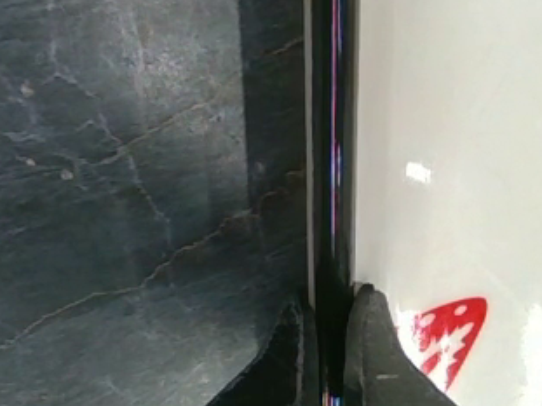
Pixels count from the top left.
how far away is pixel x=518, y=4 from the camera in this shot About 142 millimetres.
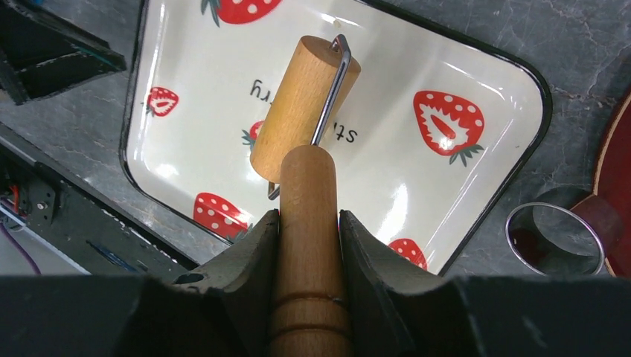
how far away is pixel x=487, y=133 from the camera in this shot About 249 millimetres.
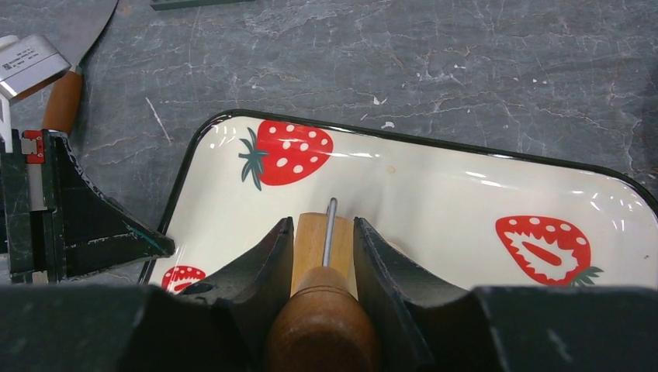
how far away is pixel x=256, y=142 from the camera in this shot About 300 millimetres.
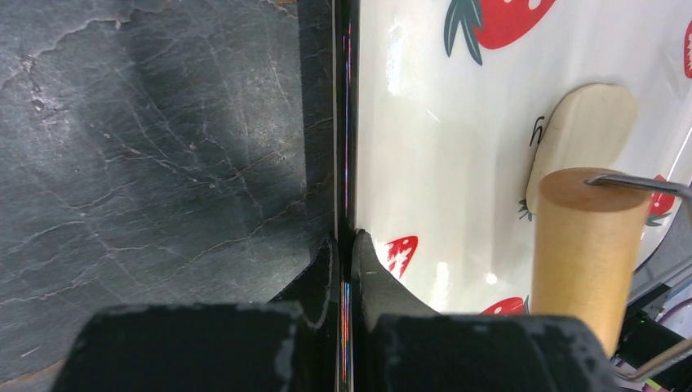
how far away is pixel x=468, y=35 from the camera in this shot About 141 millimetres.
